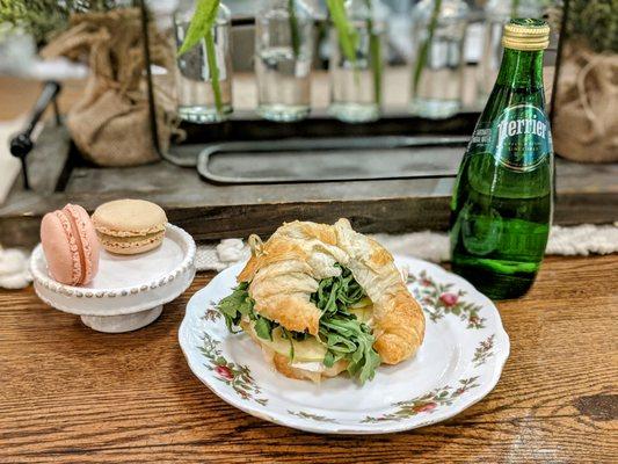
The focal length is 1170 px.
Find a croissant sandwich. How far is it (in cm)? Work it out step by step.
Location: (325, 303)
Opposite edges: (239, 277), (422, 333)
Size in the image = √((422 − 239)² + (333 − 277)²) = 191 px
True size ≈ 12.3 cm
Depth = focal length × true size / size in the image = 1170 × 12.3 / 191 = 75.3 cm
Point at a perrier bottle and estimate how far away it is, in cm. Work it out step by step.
Location: (507, 174)
Opposite edges: (491, 297), (525, 19)
Size in the image = √((525 − 491)² + (297 − 19)²) = 280 px
True size ≈ 19.9 cm
Depth = focal length × true size / size in the image = 1170 × 19.9 / 280 = 83.2 cm
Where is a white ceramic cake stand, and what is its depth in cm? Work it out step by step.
Location: (123, 284)
Opposite edges: (46, 303), (194, 268)
Size in the image = √((194 − 46)² + (303 − 268)²) = 152 px
True size ≈ 10.3 cm
Depth = focal length × true size / size in the image = 1170 × 10.3 / 152 = 79.3 cm
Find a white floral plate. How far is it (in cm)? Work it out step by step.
Location: (341, 399)
Opposite edges: (193, 369), (508, 355)
Size in the image = √((508 − 193)² + (369 − 355)²) = 315 px
True size ≈ 20.4 cm
Depth = focal length × true size / size in the image = 1170 × 20.4 / 315 = 75.8 cm
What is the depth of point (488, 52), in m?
1.088
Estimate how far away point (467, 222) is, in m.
0.848
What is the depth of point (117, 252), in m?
0.817
